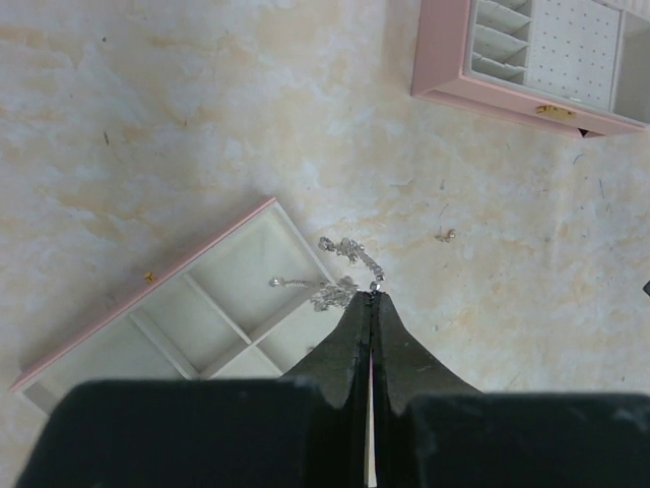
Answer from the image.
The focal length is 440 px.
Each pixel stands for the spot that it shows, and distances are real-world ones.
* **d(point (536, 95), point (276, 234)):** 10 inches.
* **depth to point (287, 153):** 15 inches.
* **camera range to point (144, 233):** 14 inches.
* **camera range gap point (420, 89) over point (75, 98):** 2 inches.
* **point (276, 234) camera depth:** 15 inches.
